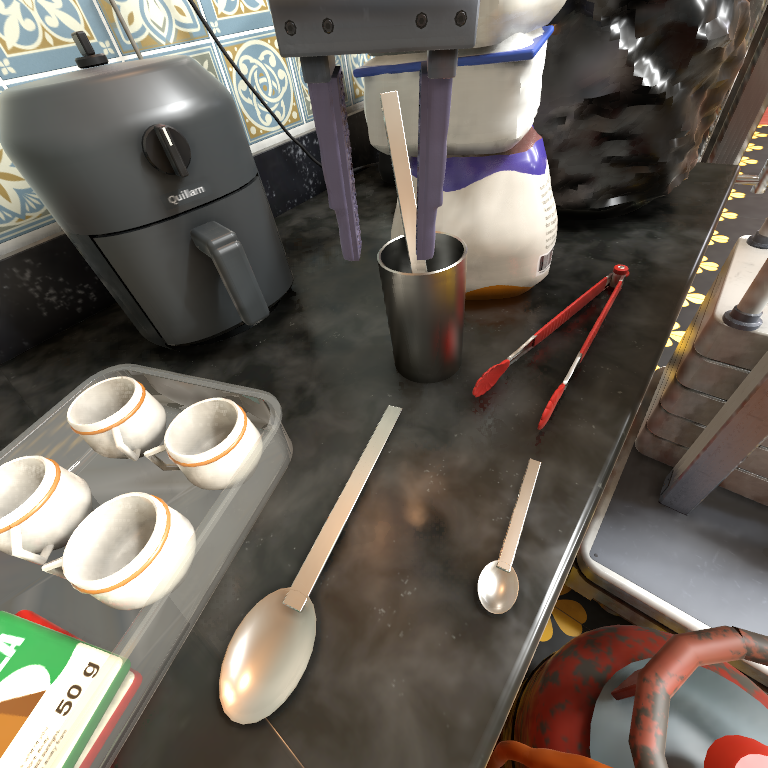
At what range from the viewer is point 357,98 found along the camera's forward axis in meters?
0.85

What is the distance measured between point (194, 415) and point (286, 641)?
0.19m

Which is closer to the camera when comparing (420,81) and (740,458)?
(420,81)

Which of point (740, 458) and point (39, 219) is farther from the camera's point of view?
point (740, 458)

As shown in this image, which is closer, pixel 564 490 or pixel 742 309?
pixel 564 490

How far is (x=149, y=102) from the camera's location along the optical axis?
13.15 inches

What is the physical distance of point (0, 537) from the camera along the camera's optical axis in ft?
0.90

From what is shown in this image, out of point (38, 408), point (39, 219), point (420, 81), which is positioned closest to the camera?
point (420, 81)

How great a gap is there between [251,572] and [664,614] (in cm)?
80.5

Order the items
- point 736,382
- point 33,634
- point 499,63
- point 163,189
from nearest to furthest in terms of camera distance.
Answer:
point 33,634, point 499,63, point 163,189, point 736,382

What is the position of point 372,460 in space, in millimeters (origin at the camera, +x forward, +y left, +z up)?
(338, 10, -69)

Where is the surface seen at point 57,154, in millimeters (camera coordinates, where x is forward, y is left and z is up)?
(319, 277, 195)

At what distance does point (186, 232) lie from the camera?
0.39 m

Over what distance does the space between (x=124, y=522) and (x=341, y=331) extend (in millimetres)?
299

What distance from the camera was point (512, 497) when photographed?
302 millimetres

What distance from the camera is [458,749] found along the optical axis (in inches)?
8.15

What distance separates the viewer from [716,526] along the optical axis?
2.579 ft

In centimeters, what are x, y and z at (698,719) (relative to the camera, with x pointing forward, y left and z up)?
(37.6, -31.4, -33.5)

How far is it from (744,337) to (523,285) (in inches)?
18.56

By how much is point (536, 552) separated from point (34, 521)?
373mm

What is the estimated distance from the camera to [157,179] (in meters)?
0.36

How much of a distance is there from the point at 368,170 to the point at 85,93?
69.8cm

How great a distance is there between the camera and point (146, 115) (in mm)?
333
